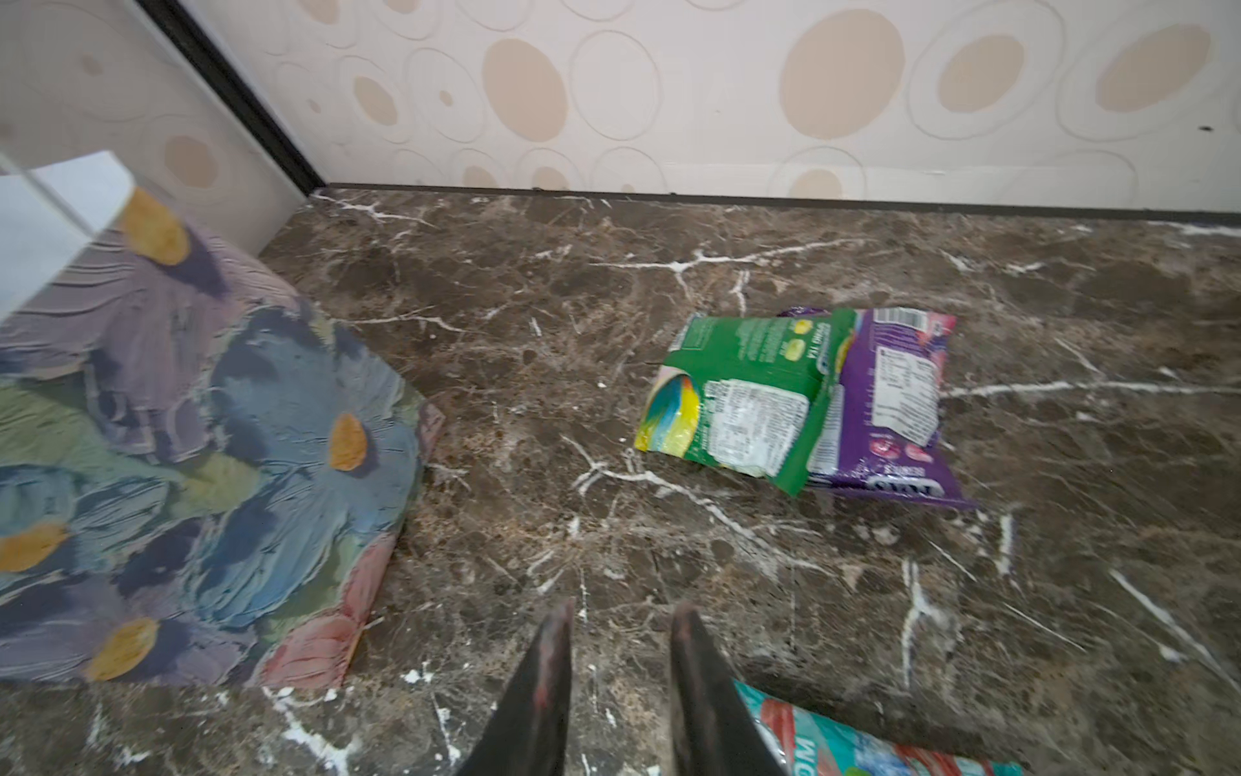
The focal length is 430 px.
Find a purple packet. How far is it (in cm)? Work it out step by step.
Pixel: (876, 456)
Opposite edges: (890, 498), (912, 309)
Span in the image = sqrt((912 - 890)^2 + (498 - 309)^2) = 190 px
Actual span: about 13.5 cm
Depth = focal length * actual span / span in the image = 430 * 13.5 / 190 = 30.6 cm
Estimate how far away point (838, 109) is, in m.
0.423
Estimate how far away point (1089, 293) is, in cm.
35.8
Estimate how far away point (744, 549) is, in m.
0.312
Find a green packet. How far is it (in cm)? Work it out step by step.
Pixel: (739, 399)
Opposite edges: (667, 355), (828, 405)
Span in the image = sqrt((828 - 667)^2 + (405 - 355)^2) = 169 px
Actual span: about 12.9 cm
Depth = focal length * actual span / span in the image = 430 * 12.9 / 169 = 32.8 cm
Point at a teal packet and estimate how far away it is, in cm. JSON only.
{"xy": [816, 747], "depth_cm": 23.3}
